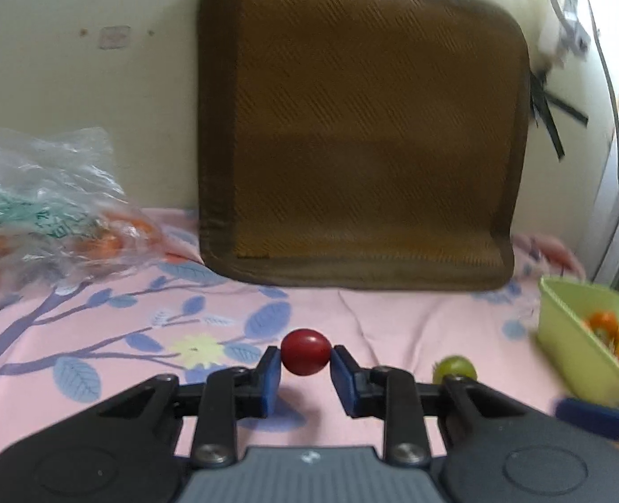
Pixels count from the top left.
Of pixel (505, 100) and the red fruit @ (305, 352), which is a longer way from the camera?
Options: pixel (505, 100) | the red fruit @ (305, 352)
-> pixel (505, 100)
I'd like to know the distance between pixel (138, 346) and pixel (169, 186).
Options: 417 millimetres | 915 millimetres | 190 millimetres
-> 190 millimetres
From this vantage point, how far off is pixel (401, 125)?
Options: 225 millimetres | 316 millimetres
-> 316 millimetres
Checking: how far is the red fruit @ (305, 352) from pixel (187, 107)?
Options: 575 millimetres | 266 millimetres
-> 266 millimetres
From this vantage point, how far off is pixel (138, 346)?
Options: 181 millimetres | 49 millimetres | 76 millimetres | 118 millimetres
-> 181 millimetres
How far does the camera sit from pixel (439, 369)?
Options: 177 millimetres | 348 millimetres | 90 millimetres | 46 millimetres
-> 177 millimetres
